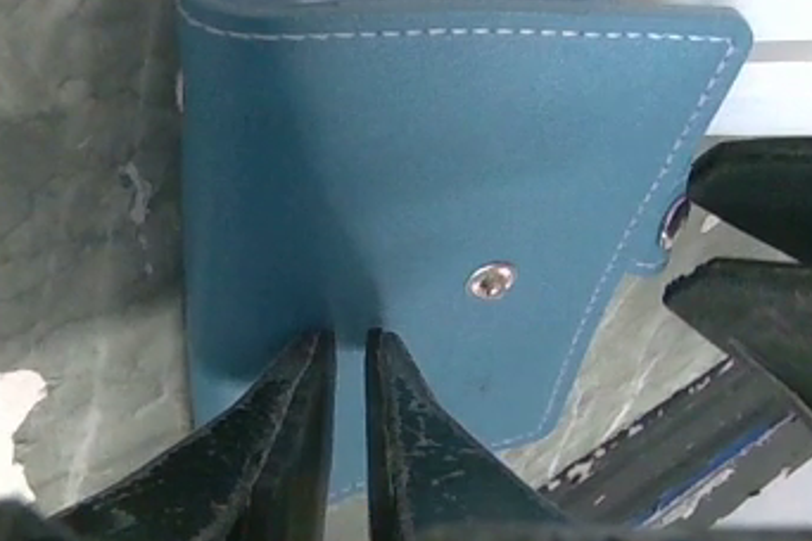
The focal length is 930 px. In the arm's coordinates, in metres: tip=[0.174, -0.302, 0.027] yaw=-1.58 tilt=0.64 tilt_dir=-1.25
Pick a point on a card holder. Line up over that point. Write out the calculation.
Card holder: at (442, 169)
Where the gripper would land: (318, 275)
Gap right in the image ≈ 0.006 m
Gap up in the image ≈ 0.036 m
Image right, in the arm's axes = (cos(yaw), sin(yaw)) = (cos(-1.58), sin(-1.58)) = (-0.009, -1.000)
Image up, in the arm's axes = (-sin(yaw), cos(yaw)) = (1.000, -0.009)
Move = gap right × image right + gap up × image up = 0.006 × (-0.009, -1.000) + 0.036 × (1.000, -0.009) = (0.036, -0.006) m
Target = tip + move = (0.174, -0.302) + (0.036, -0.006) = (0.210, -0.308) m
Distance to move = √(0.036² + (-0.006)²) = 0.036 m
Lined up to begin with (within 0.02 m)? 0.036 ≥ 0.02, so no
